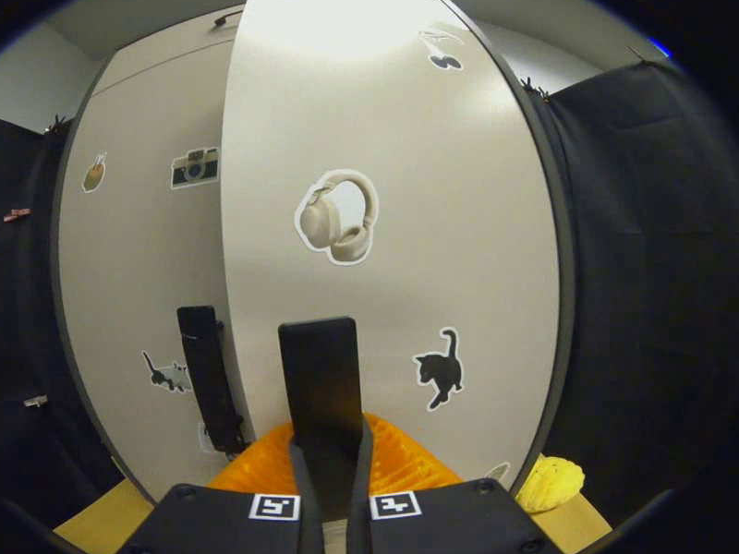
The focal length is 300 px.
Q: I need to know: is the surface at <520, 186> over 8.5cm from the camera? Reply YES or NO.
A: YES
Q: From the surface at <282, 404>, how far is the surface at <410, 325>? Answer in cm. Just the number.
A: 7.5
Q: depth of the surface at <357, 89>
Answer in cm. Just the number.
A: 13.3
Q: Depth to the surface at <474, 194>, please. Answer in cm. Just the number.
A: 15.9
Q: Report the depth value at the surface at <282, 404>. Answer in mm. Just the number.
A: 118
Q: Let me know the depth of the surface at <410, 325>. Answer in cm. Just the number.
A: 14.5
